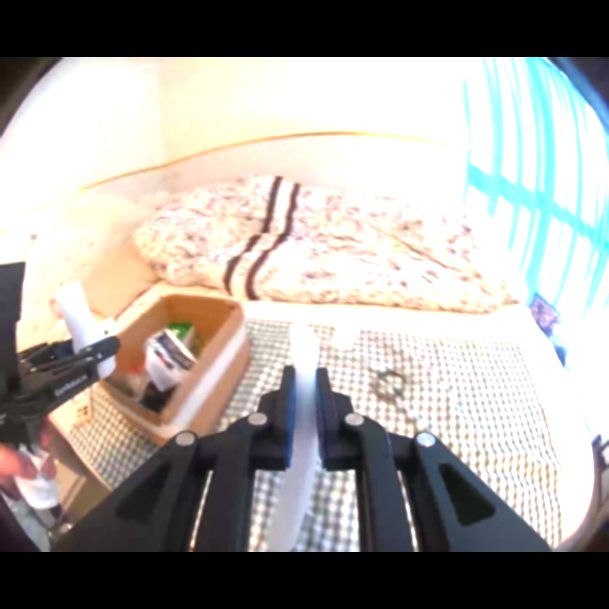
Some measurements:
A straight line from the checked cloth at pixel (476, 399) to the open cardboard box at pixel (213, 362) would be 0.502 m long.
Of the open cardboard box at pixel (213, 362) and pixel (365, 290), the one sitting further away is pixel (365, 290).
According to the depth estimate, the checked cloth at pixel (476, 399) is 0.358 m from the camera.
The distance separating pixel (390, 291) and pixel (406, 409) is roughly 0.343 m.
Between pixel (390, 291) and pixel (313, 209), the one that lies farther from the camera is pixel (313, 209).
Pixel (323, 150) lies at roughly 1.093 m from the camera.
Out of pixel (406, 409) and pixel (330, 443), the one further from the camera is pixel (406, 409).
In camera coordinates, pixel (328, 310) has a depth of 0.661 m.
